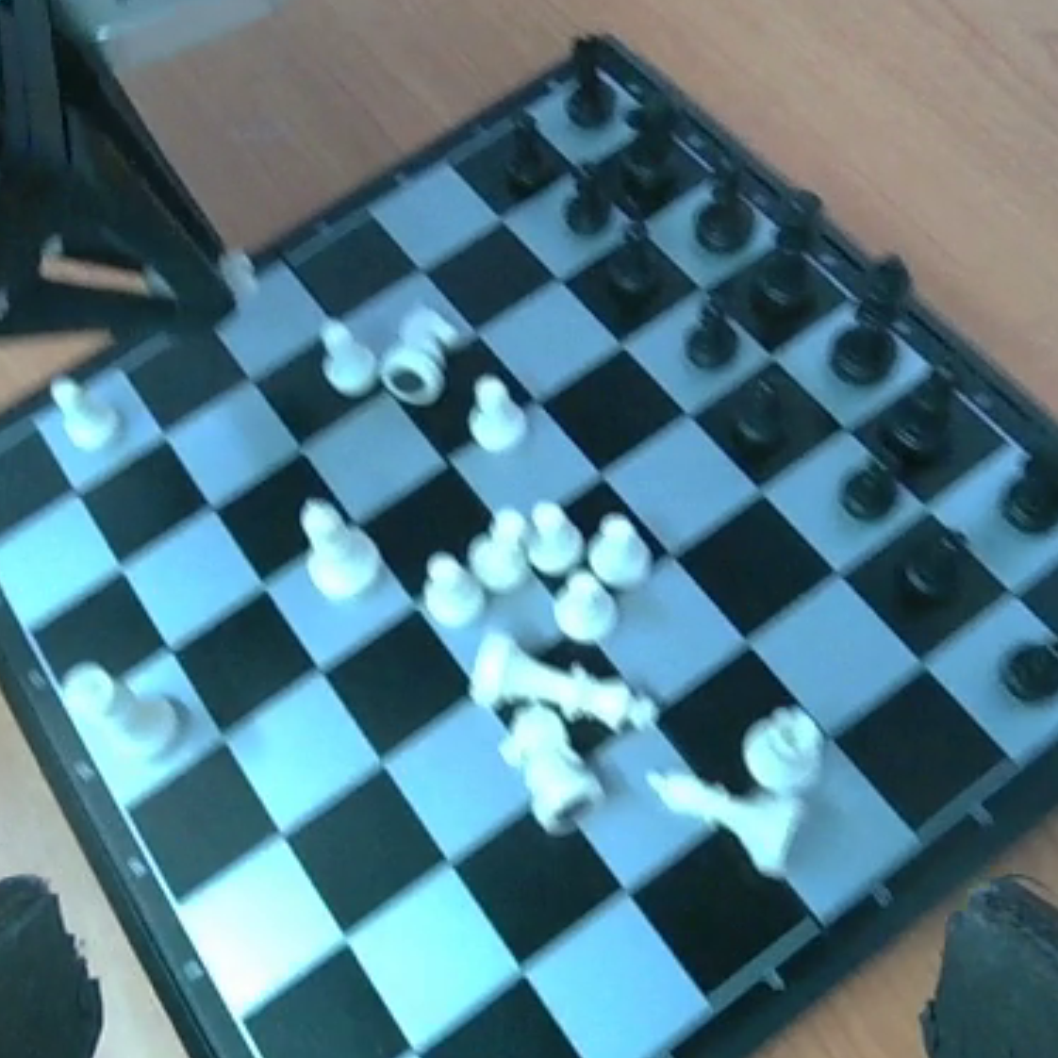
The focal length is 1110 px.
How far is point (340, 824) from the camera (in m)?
0.286
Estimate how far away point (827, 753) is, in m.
0.278
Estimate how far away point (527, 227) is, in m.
0.357
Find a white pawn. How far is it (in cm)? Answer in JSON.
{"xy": [615, 555], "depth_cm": 29.3}
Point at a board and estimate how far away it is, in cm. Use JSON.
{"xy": [439, 1002], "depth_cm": 26.6}
